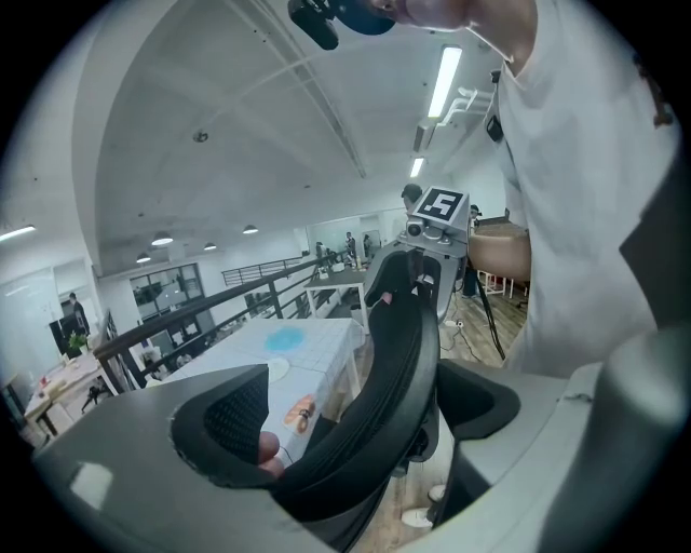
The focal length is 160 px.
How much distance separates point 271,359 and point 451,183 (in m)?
7.38

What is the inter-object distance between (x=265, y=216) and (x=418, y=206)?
717.6 cm

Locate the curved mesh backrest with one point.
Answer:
(400, 367)

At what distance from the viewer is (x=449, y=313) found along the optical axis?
255.0cm

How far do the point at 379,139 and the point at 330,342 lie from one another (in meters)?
4.71

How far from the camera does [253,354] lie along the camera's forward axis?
0.84 metres

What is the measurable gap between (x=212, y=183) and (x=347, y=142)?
13.037 ft

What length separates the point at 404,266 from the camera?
0.823 feet

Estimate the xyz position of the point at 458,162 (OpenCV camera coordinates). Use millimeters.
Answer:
(3525, -3712, 4023)

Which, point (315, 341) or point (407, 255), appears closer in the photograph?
point (407, 255)

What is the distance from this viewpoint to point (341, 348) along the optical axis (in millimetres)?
878

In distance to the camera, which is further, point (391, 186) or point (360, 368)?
point (391, 186)

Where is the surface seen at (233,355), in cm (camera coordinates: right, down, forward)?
(-72.3, 49.3, 84.9)

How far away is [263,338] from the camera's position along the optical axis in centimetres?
101.8

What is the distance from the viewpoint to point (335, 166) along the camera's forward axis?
4.70 m

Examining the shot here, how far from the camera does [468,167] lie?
12.630 ft

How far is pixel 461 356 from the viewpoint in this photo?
1573mm

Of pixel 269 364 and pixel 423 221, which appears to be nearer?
pixel 423 221
